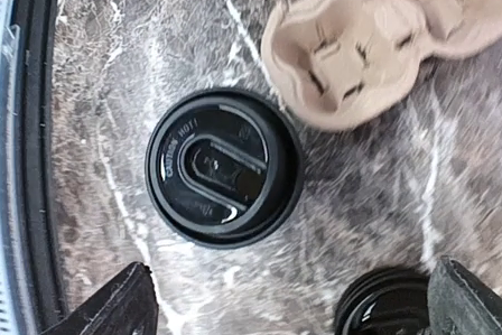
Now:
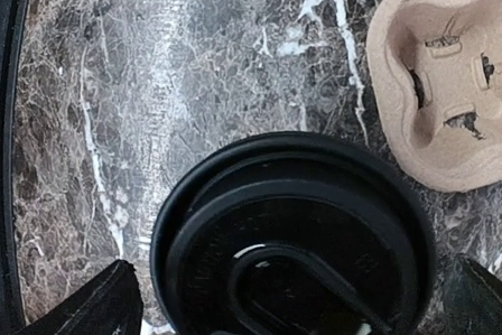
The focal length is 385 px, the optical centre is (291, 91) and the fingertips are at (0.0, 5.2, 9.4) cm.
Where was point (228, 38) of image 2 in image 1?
[188, 89]
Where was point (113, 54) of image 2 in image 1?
[118, 120]
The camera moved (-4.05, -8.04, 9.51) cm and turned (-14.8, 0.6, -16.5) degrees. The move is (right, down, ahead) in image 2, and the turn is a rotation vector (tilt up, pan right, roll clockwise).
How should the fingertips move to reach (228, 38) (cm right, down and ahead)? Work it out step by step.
Match in image 1: (188, 89)
Lens distortion: small
With the camera's turn undone = (188, 89) rotated by (14.8, -0.6, 16.5) degrees = (199, -44)
Shift in y = -44 - 38 = -82 px
Pixels from centre = -44 - 91 = -135 px
Depth = (focal length × move down - pixels from centre × move ahead) / shift = (385 × (-8.04) - (-135) × 9.51) / (-82) = (-3095.4 - (-1283.85)) / (-82) = -1811.55 / (-82) = 22.1 cm
Right of the camera = (x - centre x) × depth / focal length = (228 - 291) × 22.1 / 385 = -3.6 cm
Down from the camera = (y - centre y) × depth / focal length = (38 - 91) × 22.1 / 385 = -3.0 cm
Offset = (right, down, depth) - fingertips = (-3.6, -3.0, 22.1) - (0.0, 5.2, 9.4) = (-3.6, -8.2, 12.7) cm
Would the fingertips close on that exact spot? no
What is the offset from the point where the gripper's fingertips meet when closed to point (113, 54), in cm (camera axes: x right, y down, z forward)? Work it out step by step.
Match in image 1: (118, 120)
Lens distortion: significant, but it mostly cancels in the depth
With the camera's turn undone = (118, 120) rotated by (14.8, -0.6, 16.5) degrees = (121, -32)
Shift in y = -32 - 54 = -86 px
Pixels from centre = -32 - 91 = -123 px
Depth = (focal length × move down - pixels from centre × move ahead) / shift = (385 × (-8.04) - (-123) × 9.51) / (-86) = (-3095.4 - (-1169.73)) / (-86) = -1925.67 / (-86) = 22.4 cm
Right of the camera ≈ -11.2 cm
Down from the camera ≈ -2.4 cm
Offset = (right, down, depth) - fingertips = (-11.2, -2.4, 22.4) - (0.0, 5.2, 9.4) = (-11.2, -7.6, 13.0) cm
Would the fingertips close on that exact spot? no
